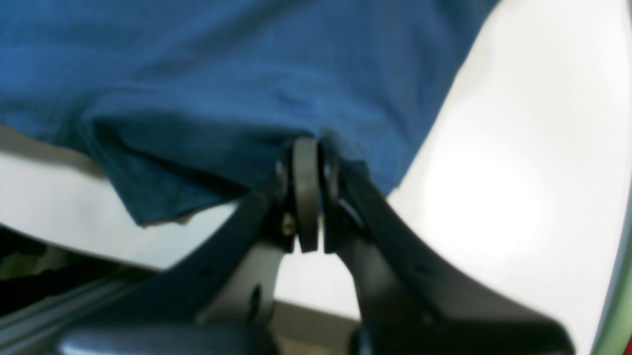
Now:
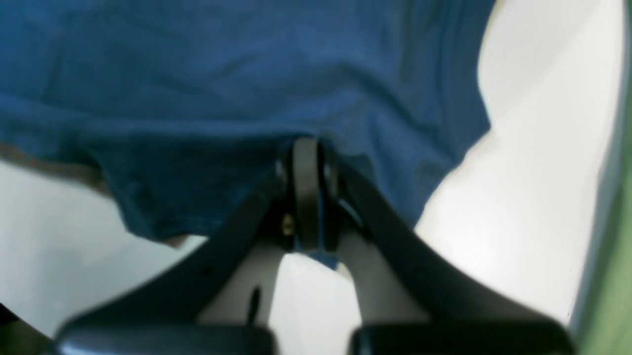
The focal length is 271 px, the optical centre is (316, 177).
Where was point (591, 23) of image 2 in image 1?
out of view
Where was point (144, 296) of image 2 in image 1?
on the gripper
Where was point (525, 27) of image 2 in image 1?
out of view
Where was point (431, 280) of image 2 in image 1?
on the gripper
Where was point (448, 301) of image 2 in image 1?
on the gripper
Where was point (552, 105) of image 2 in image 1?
out of view
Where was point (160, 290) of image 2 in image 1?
on the gripper
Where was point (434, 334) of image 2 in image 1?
on the gripper
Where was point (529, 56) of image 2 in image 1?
out of view
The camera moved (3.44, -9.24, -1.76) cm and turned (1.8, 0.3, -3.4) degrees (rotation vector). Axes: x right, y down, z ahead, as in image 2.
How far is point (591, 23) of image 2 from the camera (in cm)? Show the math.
Match in image 1: out of view, so can't triangulate
Estimated depth: about 17.5 cm
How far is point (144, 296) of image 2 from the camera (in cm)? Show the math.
Match in image 1: it moves with the camera, so can't triangulate
Estimated depth: about 5.2 cm
